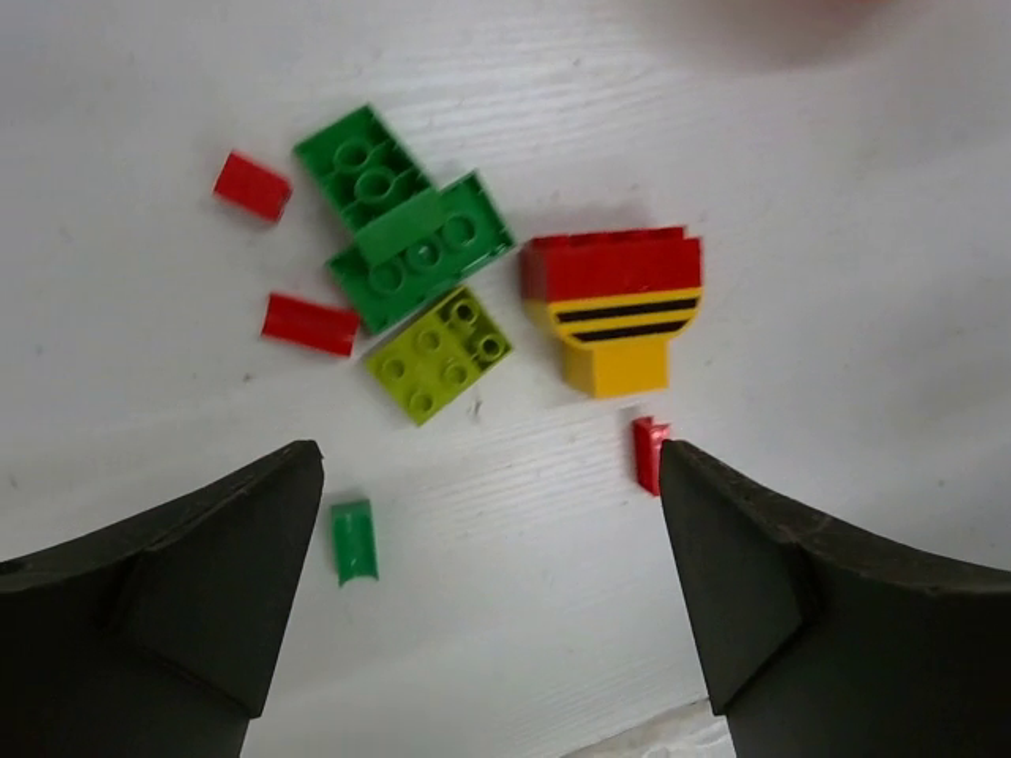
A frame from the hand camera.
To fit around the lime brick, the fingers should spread 0.031 metres.
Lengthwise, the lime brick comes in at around 0.046 metres.
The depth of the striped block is 0.229 metres.
